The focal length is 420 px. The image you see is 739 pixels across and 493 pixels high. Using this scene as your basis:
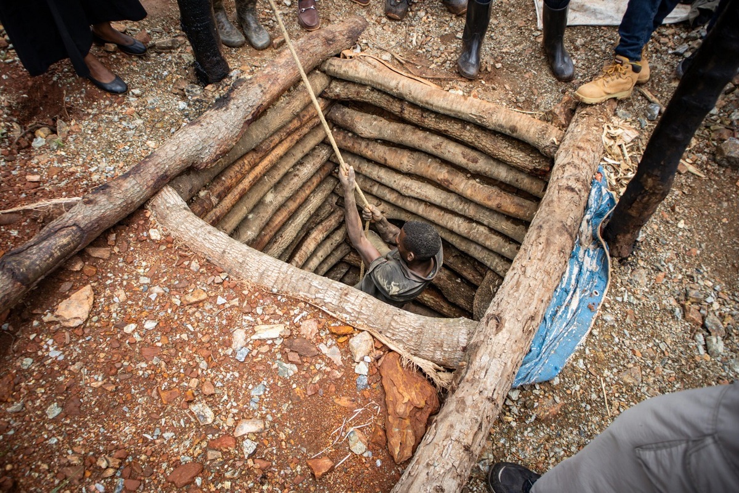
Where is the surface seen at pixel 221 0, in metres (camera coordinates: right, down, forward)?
(-1.44, -2.39, 4.12)

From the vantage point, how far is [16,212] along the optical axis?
2.77 m

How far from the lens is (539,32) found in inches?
182

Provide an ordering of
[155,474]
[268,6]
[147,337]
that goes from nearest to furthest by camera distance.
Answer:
[155,474], [147,337], [268,6]

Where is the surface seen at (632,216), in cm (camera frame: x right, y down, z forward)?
(182, -21, 295)

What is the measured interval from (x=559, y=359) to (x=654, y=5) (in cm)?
281

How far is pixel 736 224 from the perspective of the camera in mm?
3375

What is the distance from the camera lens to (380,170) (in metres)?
4.67

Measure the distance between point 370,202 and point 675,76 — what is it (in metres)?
3.19

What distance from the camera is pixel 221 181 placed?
360cm

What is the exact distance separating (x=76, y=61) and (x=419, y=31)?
10.9 ft

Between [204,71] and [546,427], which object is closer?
[546,427]

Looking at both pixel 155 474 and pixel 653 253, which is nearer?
pixel 155 474

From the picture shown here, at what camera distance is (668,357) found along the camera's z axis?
111 inches

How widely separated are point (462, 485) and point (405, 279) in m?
1.47

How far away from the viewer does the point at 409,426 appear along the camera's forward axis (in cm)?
230

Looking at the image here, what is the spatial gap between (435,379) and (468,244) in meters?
2.18

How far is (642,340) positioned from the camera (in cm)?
288

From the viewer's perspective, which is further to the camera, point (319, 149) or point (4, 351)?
point (319, 149)

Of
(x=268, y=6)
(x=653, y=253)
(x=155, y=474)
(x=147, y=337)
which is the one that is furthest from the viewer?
(x=268, y=6)

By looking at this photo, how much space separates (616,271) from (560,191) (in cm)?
73

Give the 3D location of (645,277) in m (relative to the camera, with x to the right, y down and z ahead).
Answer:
(2.03, 0.23, 3.12)

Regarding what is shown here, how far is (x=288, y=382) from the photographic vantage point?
2.41 m
